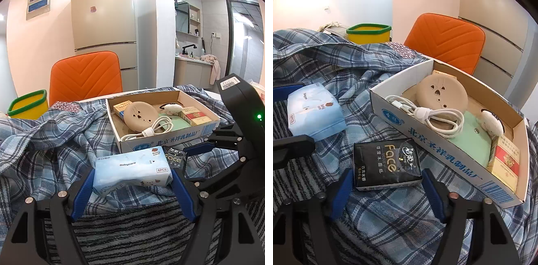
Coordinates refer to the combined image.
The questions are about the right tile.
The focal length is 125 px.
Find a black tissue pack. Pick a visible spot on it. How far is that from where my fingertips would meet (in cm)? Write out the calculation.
Where the fingertips would meet: pixel (388, 171), depth ~ 12.9 cm
Black tissue pack: pixel (388, 163), depth ~ 11.7 cm
Forward = object depth - fingertip depth = 11.7 - 12.9 = -1.2 cm
Right of the fingertips ~ -0.1 cm
Down from the fingertips ~ -1.2 cm
Total distance = sqrt(forward**2 + right**2 + down**2) = sqrt((-1.2)**2 + (-0.1)**2 + (-1.2)**2) = 1.7 cm
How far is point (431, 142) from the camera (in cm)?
12.8
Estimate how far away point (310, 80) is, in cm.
18.7
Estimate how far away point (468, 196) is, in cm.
10.9
